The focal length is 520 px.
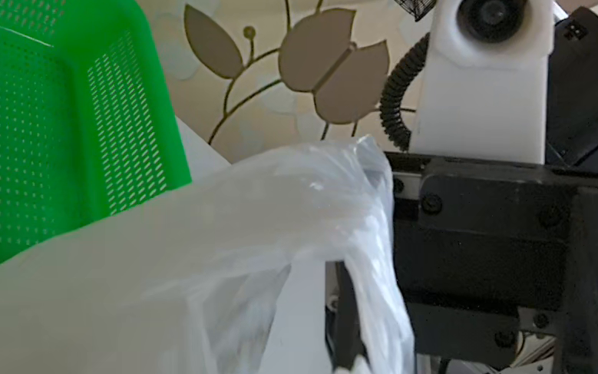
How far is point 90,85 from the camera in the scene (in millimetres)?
569

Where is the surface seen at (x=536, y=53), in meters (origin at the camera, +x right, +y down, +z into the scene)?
(0.087, -0.046, 0.177)

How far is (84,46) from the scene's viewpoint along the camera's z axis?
58.5 cm

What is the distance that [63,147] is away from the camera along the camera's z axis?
20.27 inches

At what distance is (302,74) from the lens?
69.9cm

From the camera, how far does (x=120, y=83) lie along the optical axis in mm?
540

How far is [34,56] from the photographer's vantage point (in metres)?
0.562

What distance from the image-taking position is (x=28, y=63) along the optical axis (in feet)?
1.796

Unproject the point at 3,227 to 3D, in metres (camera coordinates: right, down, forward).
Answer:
(-0.229, 0.026, 0.427)

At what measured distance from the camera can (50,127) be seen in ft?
1.699

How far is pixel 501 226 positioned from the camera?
18.1 centimetres

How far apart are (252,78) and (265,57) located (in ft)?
0.118

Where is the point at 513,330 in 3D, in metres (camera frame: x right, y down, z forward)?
(0.078, 0.047, 0.186)
